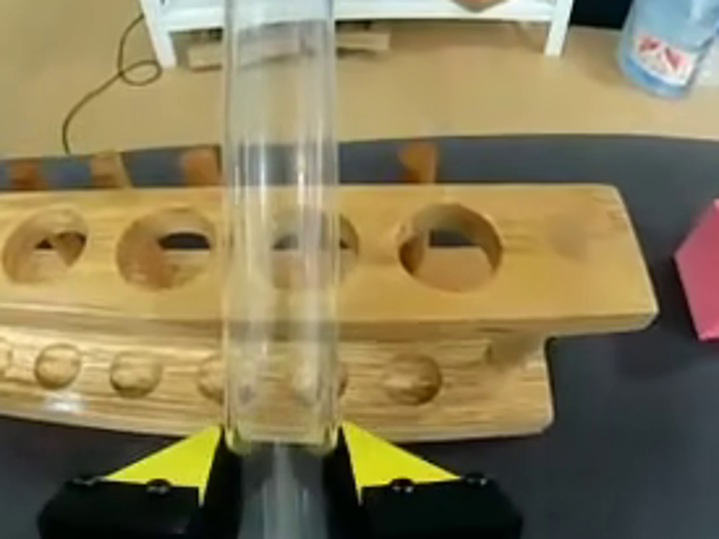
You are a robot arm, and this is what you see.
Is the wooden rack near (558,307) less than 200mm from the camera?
yes
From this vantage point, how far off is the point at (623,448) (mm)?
Approximately 173mm.
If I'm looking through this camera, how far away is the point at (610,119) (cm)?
Around 134.3cm.
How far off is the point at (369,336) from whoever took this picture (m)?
Looks like 0.106m.
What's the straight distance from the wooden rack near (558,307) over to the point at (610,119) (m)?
About 1.450m apart.
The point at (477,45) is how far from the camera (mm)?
It's 1492mm away.
